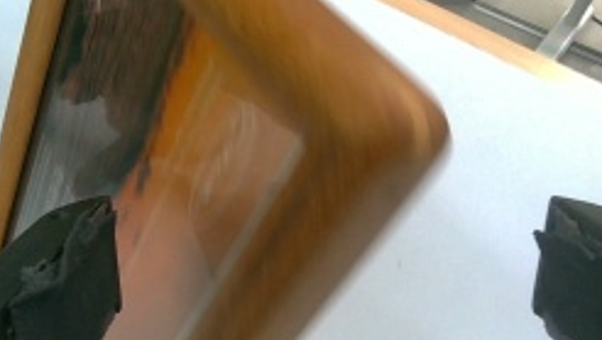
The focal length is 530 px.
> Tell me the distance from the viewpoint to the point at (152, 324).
128 millimetres
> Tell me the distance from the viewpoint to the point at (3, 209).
195 millimetres
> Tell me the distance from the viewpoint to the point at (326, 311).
229 millimetres
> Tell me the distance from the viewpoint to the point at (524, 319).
240 millimetres
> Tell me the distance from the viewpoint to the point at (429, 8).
417 millimetres
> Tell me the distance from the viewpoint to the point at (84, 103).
161 millimetres
